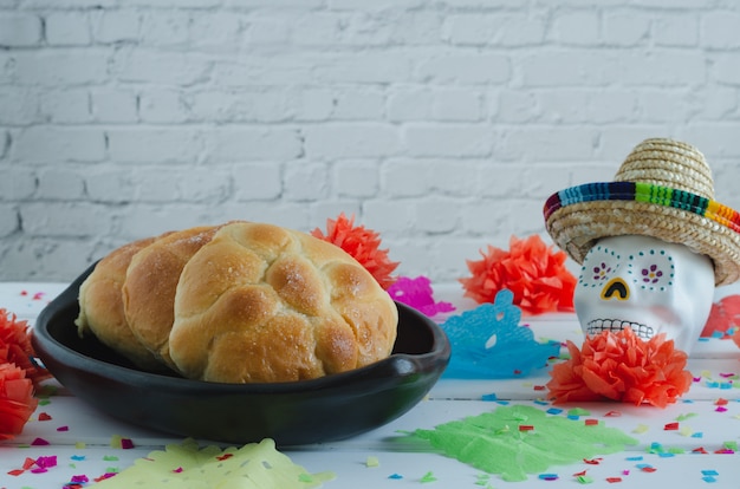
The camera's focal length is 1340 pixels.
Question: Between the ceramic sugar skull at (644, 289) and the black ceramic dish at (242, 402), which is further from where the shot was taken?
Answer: Probably the ceramic sugar skull.

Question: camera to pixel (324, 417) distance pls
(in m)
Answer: It's about 0.769 metres away.

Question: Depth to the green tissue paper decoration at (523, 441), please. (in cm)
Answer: Looks like 81.0 centimetres.

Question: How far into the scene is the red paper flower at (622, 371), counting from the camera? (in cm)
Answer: It's about 89.2 centimetres away.

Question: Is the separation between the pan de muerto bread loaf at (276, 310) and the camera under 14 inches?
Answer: No

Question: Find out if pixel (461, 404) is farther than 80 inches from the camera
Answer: No

